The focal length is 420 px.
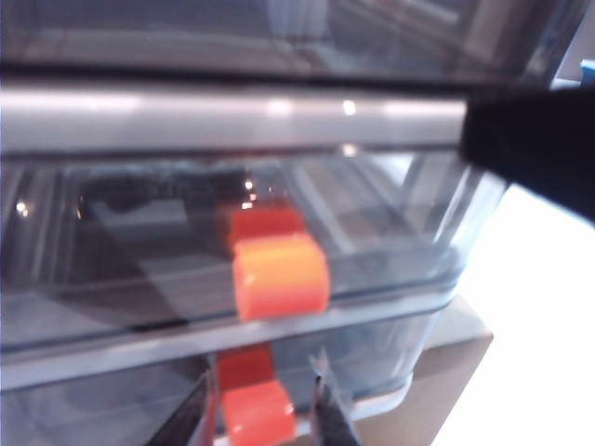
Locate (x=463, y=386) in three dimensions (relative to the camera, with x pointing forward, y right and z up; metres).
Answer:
(0.204, 0.076, -0.078)

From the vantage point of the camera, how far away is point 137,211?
0.259 feet

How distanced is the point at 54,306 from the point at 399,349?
0.313 ft

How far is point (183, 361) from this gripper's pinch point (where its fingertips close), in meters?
0.023

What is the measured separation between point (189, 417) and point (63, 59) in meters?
0.065

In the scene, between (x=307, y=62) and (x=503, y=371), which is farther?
(x=503, y=371)

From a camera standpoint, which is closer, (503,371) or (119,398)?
(119,398)

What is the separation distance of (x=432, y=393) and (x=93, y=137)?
0.185m

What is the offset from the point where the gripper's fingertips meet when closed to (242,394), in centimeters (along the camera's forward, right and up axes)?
(0.6, -0.6, -0.3)

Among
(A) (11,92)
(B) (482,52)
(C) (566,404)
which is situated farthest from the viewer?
(C) (566,404)

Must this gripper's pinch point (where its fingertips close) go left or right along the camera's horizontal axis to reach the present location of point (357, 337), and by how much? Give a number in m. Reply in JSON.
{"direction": "right", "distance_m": 0.024}

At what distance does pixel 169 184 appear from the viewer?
7.7 centimetres

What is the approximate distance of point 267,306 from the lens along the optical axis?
0.080 meters

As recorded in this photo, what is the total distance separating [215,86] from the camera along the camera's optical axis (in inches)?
2.73

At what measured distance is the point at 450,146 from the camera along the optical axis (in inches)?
3.37

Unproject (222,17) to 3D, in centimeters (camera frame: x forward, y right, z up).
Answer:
(6.6, -1.3, 3.2)

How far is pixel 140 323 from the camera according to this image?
0.300ft

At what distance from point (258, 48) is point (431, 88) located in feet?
0.115

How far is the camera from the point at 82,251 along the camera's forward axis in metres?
0.080

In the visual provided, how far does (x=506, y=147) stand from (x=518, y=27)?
0.032 m

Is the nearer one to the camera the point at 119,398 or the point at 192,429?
the point at 192,429

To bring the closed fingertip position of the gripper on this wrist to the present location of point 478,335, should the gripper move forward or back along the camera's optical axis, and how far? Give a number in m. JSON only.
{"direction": "forward", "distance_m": 0.090}

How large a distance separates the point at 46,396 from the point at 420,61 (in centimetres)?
10.9

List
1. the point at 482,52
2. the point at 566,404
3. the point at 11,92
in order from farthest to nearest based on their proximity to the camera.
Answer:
the point at 566,404 > the point at 482,52 > the point at 11,92

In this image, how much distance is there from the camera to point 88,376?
0.302 ft

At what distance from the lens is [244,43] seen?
69 mm

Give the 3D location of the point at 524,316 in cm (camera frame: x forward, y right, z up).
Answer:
(34.2, 17.7, -7.4)
